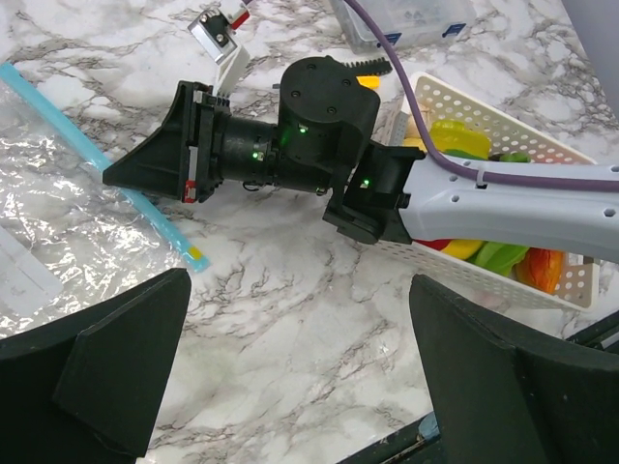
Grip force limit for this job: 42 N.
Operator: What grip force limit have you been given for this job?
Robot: My grip force limit for this job is 42 N.
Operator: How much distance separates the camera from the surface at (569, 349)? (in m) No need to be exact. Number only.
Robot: 0.08
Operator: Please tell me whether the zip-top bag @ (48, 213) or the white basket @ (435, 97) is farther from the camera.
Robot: white basket
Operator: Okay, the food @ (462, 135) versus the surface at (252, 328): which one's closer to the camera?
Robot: surface at (252, 328)
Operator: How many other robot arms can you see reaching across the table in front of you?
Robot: I can see one other robot arm.
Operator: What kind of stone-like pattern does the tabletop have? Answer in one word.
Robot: Marble
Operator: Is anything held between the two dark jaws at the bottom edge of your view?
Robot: No, there is nothing held between my two dark jaws.
